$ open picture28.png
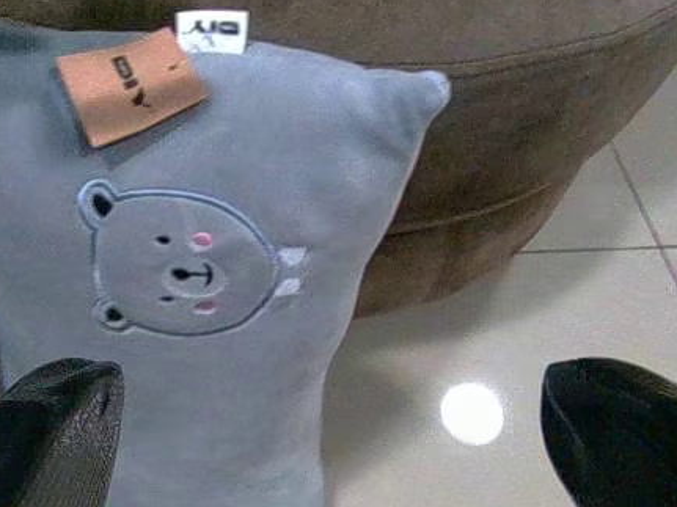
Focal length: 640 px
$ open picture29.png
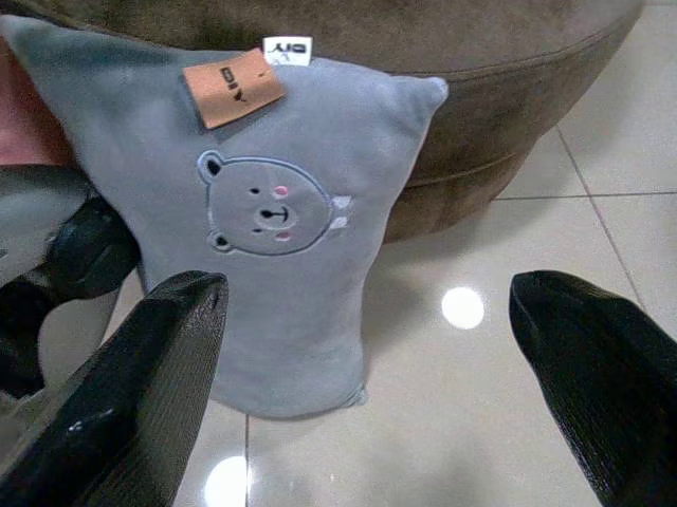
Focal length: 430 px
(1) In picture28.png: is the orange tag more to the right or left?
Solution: left
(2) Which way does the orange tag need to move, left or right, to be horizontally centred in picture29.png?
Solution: right
